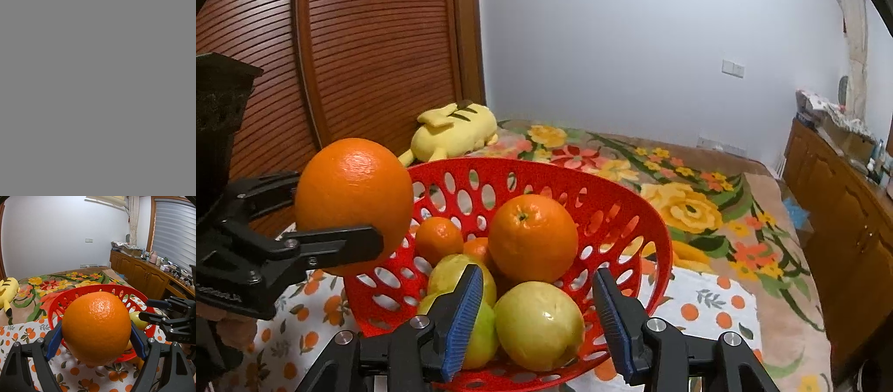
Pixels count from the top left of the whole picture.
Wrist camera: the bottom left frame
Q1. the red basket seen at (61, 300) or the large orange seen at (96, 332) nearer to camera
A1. the large orange

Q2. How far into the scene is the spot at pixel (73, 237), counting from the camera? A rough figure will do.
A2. approximately 1613 mm

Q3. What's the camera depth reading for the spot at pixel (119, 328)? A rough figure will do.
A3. approximately 78 mm

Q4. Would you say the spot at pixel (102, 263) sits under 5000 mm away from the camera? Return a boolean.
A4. true

